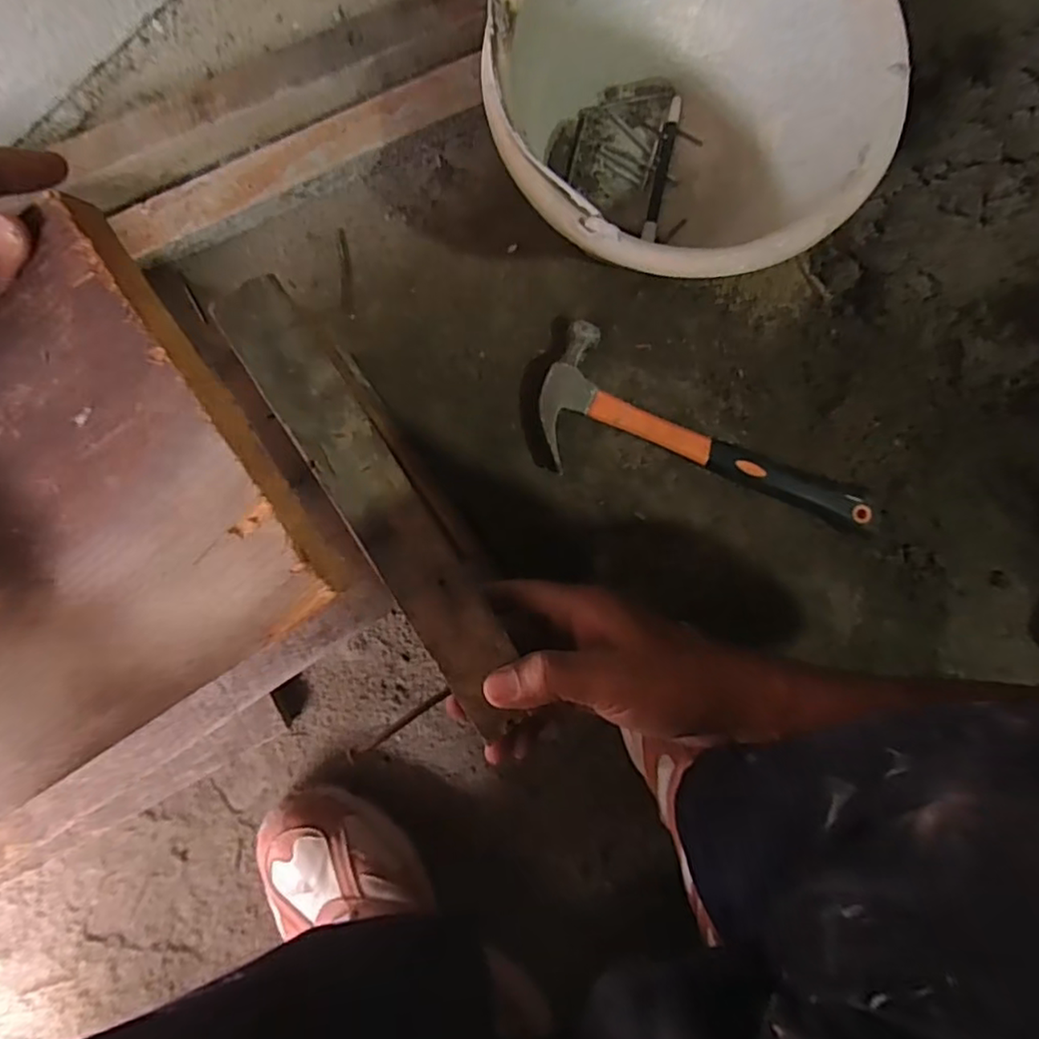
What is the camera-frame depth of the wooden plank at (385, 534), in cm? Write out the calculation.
Edge pixels: (235, 287), (509, 719)
Real size across the line of sight: about 26.1 cm
Size in the image = sqrt((509 - 235)^2 + (719 - 287)^2) = 512 px
Focal length: about 630 px
Distance from the camera = focal length * real size / size in the image = 630 * 26.1 / 512 = 32.1 cm
